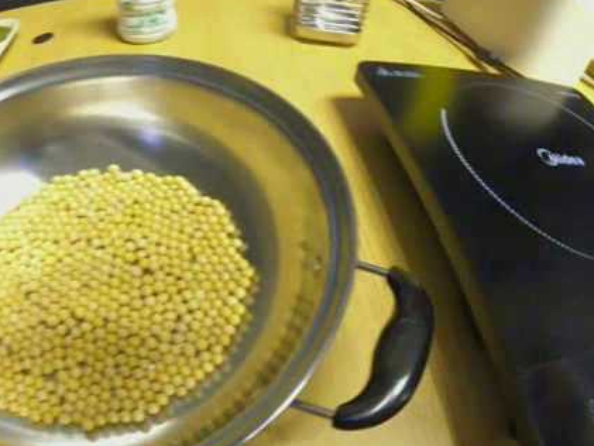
> What's the camera's distance to the induction cooktop at <565, 243>? Tell me briefly.
Somewhere near 241 mm.
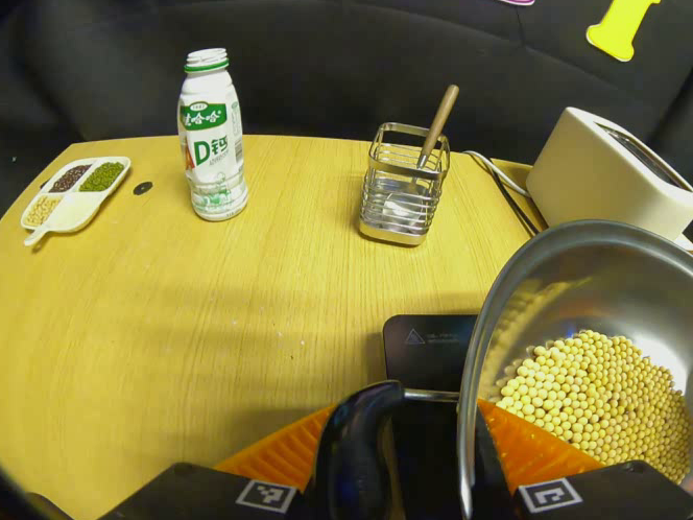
> What's the camera's distance to the bench at <159, 343>? Tell me briefly.
Somewhere near 243 mm.
